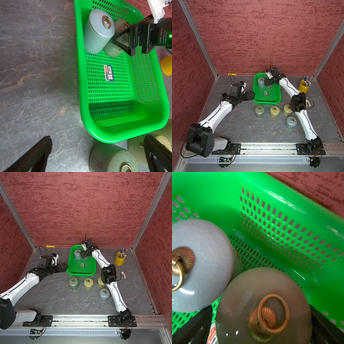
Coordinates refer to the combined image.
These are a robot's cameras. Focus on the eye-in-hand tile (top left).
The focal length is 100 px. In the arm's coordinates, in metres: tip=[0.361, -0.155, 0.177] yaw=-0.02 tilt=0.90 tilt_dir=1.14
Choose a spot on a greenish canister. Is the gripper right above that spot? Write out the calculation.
Greenish canister: at (112, 49)
Spot straight below the gripper: (66, 129)
Error right in the picture ≈ 0.119 m
Error up in the picture ≈ 0.229 m
Picture right, in the arm's axes = (cos(yaw), sin(yaw)) = (cos(-0.02), sin(-0.02)) = (1.000, -0.020)
Picture up, in the arm's axes = (-sin(yaw), cos(yaw)) = (0.020, 1.000)
Move = error right × picture right + error up × picture up = 0.119 × (1.000, -0.020) + 0.229 × (0.020, 1.000) = (0.124, 0.227) m
Target = tip + move = (0.361, -0.155) + (0.124, 0.227) = (0.485, 0.072) m
Length of the move = √(0.124² + 0.227²) = 0.259 m
Lined up (within 0.02 m)? 0.259 ≥ 0.02, so no
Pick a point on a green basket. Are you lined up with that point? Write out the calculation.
Green basket: at (80, 74)
Spot straight below the gripper: (66, 129)
Error right in the picture ≈ -0.003 m
Error up in the picture ≈ 0.093 m
Picture right, in the arm's axes = (cos(yaw), sin(yaw)) = (cos(-0.02), sin(-0.02)) = (1.000, -0.020)
Picture up, in the arm's axes = (-sin(yaw), cos(yaw)) = (0.020, 1.000)
Move = error right × picture right + error up × picture up = -0.003 × (1.000, -0.020) + 0.093 × (0.020, 1.000) = (-0.001, 0.093) m
Target = tip + move = (0.361, -0.155) + (-0.001, 0.093) = (0.360, -0.062) m
Length of the move = √((-0.001)² + 0.093²) = 0.093 m
Lined up (within 0.02 m)? 0.093 ≥ 0.02, so no
